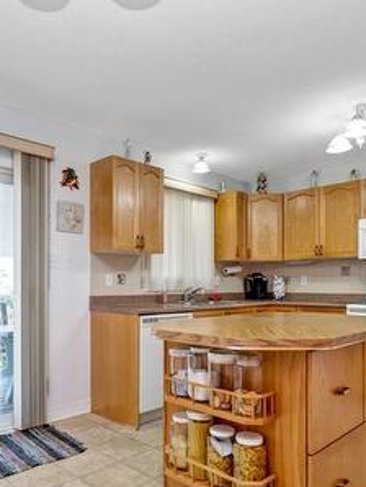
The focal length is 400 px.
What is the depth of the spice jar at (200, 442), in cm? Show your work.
Opposite edges: (198, 412), (198, 480)
Physical span ≈ 30.2 cm
Apparent span = 480 - 412 = 68 px
Depth = focal length × physical span / apparent span = 400 × 30.2 / 68 = 177.6 cm
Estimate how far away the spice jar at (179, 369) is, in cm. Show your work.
Opposite edges: (178, 347), (178, 396)
Physical span ≈ 22.7 cm
Apparent span = 396 - 347 = 49 px
Depth = focal length × physical span / apparent span = 400 × 22.7 / 49 = 185.3 cm
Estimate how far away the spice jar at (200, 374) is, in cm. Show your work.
Opposite edges: (199, 347), (198, 402)
Physical span ≈ 24.0 cm
Apparent span = √((199 - 198)² + (402 - 347)²) = 55 px
Depth = focal length × physical span / apparent span = 400 × 24.0 / 55 = 174.5 cm
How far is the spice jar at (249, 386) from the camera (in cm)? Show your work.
Opposite edges: (247, 354), (247, 417)
Physical span ≈ 25.0 cm
Apparent span = 417 - 354 = 63 px
Depth = focal length × physical span / apparent span = 400 × 25.0 / 63 = 158.7 cm
